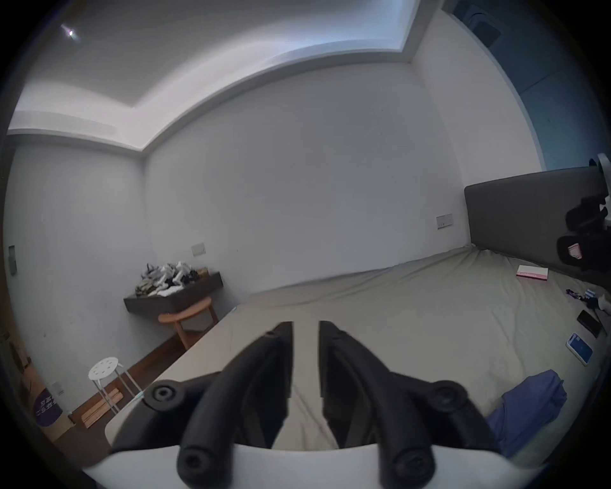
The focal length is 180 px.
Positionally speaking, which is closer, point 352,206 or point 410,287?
point 410,287

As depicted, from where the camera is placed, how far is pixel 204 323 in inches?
62.90

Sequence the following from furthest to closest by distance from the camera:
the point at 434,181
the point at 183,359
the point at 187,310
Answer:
the point at 434,181 > the point at 187,310 > the point at 183,359

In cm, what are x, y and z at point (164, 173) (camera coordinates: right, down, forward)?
(-156.8, -79.8, 150.4)

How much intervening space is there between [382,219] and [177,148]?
2155 mm

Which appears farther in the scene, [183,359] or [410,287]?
[410,287]

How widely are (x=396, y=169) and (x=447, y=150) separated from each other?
0.571 metres

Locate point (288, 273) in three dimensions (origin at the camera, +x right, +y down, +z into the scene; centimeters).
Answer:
(-14.4, 23.4, 144.9)

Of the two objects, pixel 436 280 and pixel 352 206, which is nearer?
pixel 436 280

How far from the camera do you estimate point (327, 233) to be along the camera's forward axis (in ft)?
4.451

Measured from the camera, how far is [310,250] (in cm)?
139.6

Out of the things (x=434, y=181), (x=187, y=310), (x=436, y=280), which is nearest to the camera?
(x=436, y=280)

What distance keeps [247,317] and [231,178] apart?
111.8 cm

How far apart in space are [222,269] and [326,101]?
1.746 meters

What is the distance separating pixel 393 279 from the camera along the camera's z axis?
1.055m

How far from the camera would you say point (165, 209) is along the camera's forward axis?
1.557 m

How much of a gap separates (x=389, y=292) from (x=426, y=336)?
431 millimetres

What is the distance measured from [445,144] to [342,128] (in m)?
0.928

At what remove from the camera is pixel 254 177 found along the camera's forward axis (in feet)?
4.513

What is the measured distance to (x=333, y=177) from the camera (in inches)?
50.80

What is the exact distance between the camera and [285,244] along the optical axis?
141.7 centimetres

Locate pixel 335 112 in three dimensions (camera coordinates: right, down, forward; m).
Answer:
(0.238, -1.074, 1.203)

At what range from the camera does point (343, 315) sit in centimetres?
82.7
